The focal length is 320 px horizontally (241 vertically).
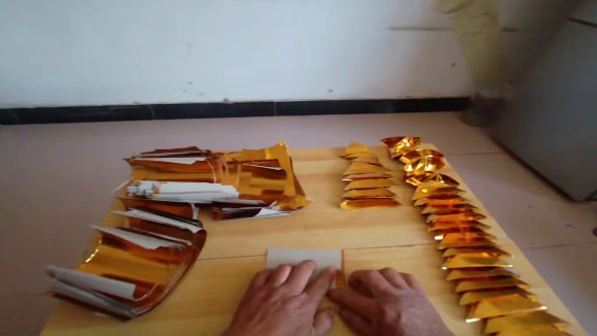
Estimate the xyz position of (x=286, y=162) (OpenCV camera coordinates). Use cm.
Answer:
(-2.1, -1.3, 56.6)

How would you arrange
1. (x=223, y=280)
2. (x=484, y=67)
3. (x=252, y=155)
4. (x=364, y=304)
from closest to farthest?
(x=364, y=304) → (x=223, y=280) → (x=252, y=155) → (x=484, y=67)

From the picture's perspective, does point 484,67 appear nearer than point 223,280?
No

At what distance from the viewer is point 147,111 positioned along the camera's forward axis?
1.677 metres

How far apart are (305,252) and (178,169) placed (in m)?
0.289

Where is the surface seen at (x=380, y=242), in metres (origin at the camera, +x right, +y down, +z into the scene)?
(0.119, 0.142, 0.475)

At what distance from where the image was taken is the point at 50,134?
6.197 ft

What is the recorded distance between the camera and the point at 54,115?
1683 mm

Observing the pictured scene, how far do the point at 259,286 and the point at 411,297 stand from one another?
0.168 m

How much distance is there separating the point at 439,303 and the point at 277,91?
1.463 m

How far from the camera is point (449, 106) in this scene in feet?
5.826

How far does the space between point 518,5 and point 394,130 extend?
0.826 meters

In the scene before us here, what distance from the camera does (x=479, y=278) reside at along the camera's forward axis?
0.420 meters

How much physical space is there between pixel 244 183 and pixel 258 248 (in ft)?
0.554

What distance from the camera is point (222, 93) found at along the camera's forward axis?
62.72 inches

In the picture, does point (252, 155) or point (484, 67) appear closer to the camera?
point (252, 155)

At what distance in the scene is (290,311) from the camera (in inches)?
13.96

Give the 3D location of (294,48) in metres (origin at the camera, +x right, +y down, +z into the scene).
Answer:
(-0.020, -0.749, 1.481)

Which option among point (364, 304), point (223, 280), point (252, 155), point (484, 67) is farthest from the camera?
point (484, 67)

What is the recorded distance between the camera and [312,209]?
0.521m

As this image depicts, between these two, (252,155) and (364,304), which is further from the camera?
(252,155)

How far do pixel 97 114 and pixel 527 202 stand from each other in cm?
206.6

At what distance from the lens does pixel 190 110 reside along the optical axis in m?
1.740
